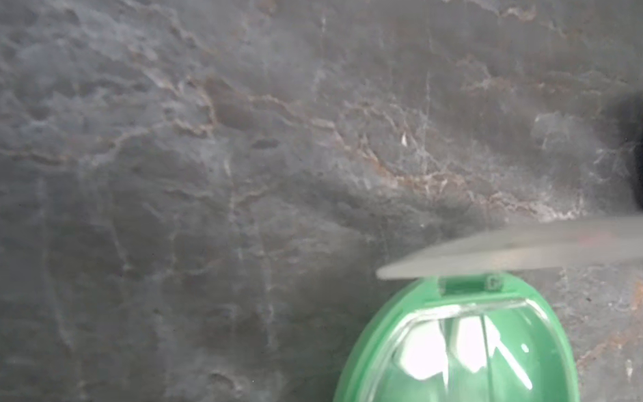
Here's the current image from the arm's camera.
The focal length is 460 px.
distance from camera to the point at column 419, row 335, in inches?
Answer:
4.2 in.
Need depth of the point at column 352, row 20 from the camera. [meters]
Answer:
0.121 m.
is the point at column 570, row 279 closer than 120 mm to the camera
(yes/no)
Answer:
No.
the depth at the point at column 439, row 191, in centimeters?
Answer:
12.6 cm.
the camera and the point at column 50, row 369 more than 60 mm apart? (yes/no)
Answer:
Yes.
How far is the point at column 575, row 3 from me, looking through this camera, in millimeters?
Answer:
160 mm.
